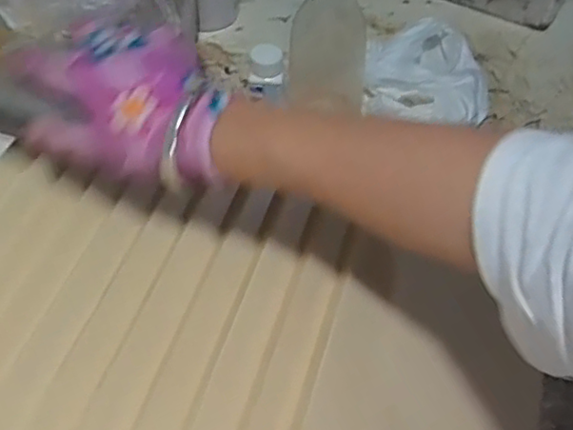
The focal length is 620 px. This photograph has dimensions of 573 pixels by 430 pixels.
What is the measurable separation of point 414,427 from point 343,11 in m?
0.368

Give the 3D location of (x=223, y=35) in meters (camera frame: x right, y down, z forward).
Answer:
(-0.081, -0.230, 0.817)

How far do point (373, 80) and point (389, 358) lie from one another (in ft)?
1.268

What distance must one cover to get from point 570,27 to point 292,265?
25.04 inches

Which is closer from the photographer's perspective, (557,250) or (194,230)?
(557,250)

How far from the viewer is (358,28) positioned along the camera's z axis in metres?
0.585

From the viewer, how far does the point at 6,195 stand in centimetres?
45.2

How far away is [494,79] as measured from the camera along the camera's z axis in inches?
31.02

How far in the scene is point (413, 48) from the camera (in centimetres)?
74.2

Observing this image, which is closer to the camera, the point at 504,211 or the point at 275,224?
the point at 504,211

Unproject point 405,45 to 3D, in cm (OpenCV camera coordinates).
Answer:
(14.0, -20.0, 74.3)

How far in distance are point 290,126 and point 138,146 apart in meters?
0.093

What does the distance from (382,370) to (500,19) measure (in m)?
0.628

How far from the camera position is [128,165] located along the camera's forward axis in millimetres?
368

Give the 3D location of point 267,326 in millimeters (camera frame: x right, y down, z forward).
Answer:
(-12, 72, 398)

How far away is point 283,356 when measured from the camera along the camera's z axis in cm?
38.6

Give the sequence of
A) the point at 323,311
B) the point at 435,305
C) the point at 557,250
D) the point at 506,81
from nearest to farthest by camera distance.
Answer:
1. the point at 557,250
2. the point at 323,311
3. the point at 435,305
4. the point at 506,81

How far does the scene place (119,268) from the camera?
1.368ft

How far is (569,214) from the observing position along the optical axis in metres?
0.262

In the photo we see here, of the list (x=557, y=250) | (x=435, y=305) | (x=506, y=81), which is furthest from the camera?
(x=506, y=81)

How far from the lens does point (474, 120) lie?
69.4 centimetres

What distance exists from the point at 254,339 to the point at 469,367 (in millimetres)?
168

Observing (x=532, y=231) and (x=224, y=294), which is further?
(x=224, y=294)
